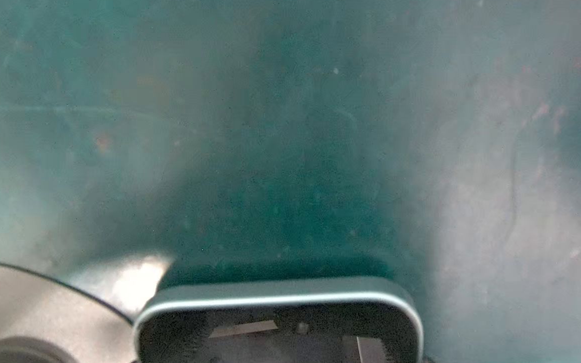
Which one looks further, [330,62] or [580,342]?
[580,342]

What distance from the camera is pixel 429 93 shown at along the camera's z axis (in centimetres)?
7.6

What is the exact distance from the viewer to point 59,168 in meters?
0.08

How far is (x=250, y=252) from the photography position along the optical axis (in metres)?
0.09

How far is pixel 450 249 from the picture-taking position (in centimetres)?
8.7

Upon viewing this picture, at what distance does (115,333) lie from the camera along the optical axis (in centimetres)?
9.6

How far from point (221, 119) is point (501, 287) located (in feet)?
0.27

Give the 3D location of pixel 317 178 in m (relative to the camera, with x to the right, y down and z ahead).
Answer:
(0.007, -0.001, 0.082)

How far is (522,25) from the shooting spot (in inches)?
2.83

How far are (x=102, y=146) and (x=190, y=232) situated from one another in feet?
0.10

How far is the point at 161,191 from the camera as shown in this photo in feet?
0.28

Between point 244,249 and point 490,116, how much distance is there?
65 millimetres

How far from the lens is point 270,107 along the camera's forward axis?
7.7 centimetres

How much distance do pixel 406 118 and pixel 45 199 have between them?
9.1 cm

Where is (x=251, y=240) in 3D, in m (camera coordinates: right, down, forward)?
(-0.010, 0.014, 0.087)

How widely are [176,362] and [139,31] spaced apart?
0.255 ft

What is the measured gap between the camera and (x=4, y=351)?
0.309 feet

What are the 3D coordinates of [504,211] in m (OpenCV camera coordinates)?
(0.052, 0.007, 0.084)

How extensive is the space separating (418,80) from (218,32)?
0.04 m

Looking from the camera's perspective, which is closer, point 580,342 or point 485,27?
point 485,27
